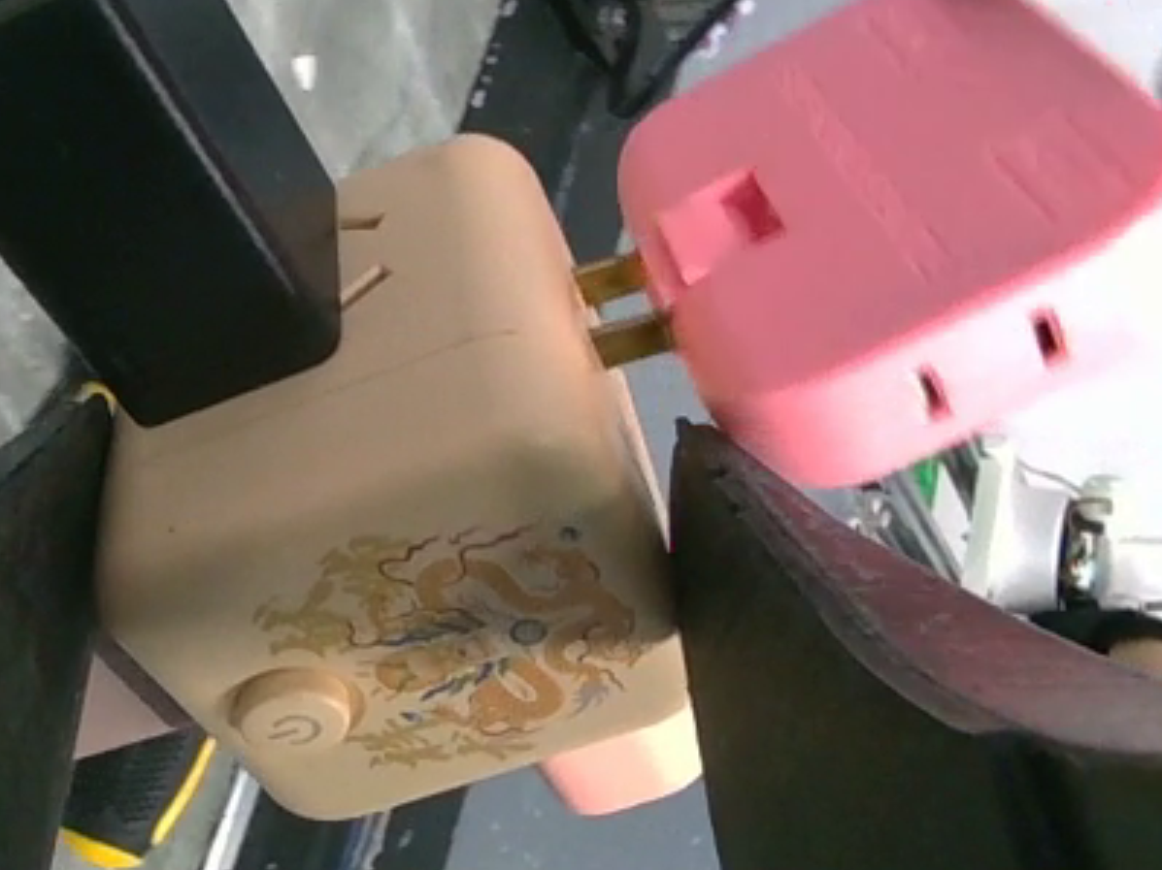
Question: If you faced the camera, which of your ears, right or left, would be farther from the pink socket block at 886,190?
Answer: right

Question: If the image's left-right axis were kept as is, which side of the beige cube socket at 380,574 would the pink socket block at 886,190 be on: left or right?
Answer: right

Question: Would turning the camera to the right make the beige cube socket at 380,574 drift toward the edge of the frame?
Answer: yes

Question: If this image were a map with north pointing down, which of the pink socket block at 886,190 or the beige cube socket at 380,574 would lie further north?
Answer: the beige cube socket

